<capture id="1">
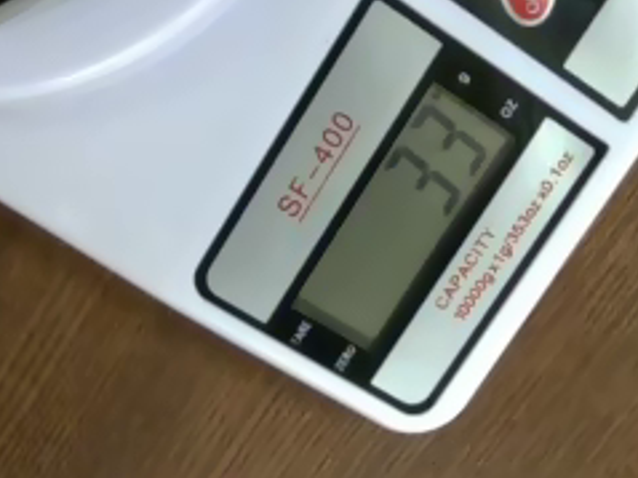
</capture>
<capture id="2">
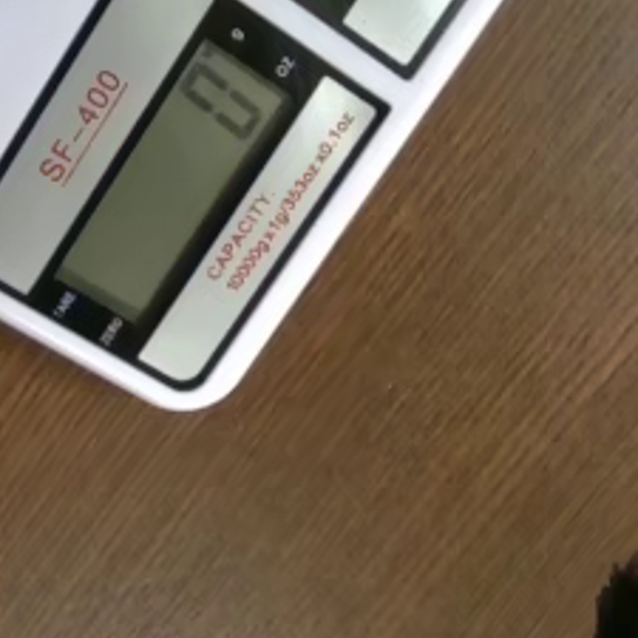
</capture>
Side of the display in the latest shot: left.
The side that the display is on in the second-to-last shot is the right.
